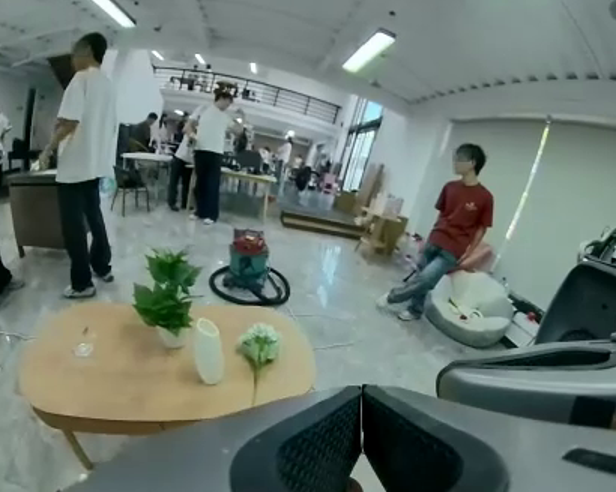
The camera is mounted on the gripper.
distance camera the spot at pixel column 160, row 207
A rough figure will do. 141 inches
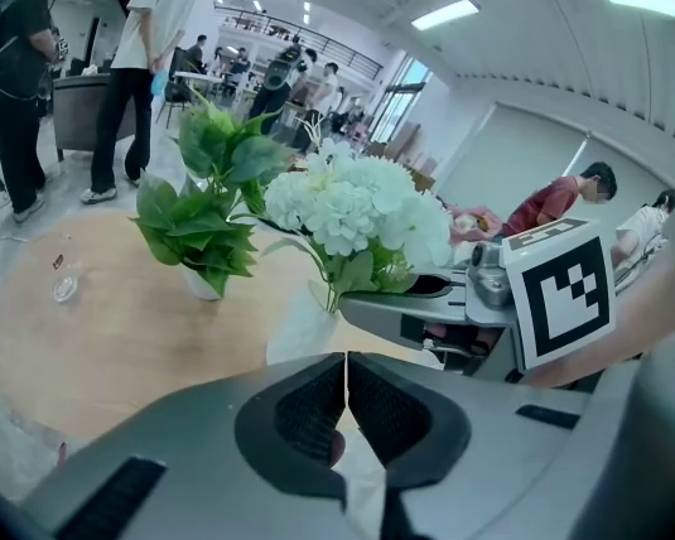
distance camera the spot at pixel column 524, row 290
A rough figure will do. 3 inches
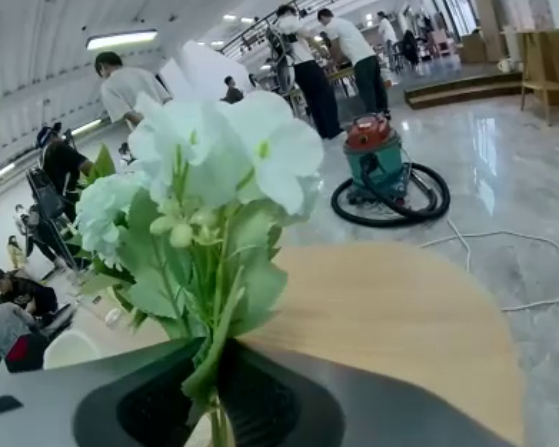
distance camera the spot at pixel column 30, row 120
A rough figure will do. 81 inches
